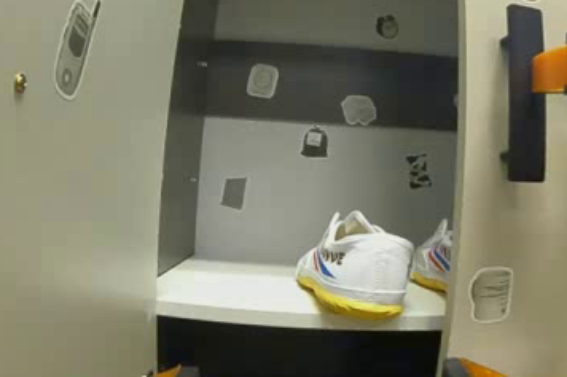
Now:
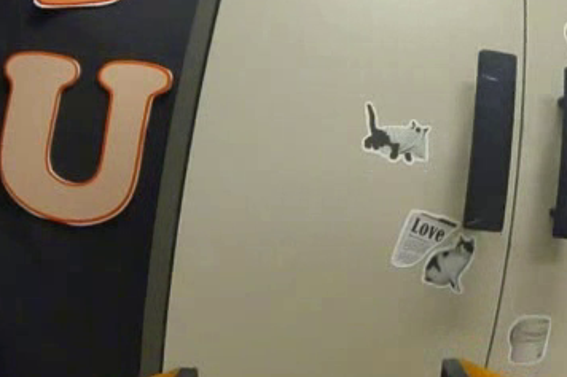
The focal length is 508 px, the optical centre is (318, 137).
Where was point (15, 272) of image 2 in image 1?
hidden
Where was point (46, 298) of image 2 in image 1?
hidden
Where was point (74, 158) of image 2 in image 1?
hidden
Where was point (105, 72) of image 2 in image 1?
hidden
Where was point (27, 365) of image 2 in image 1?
hidden
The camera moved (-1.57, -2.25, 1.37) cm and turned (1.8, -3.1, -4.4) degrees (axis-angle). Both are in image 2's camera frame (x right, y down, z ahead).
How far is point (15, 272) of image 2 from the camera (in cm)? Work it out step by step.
In image 1: hidden, so can't triangulate
Estimated depth ≈ 78.0 cm
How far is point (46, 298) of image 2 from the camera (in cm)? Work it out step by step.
In image 1: hidden, so can't triangulate
Estimated depth ≈ 77.9 cm
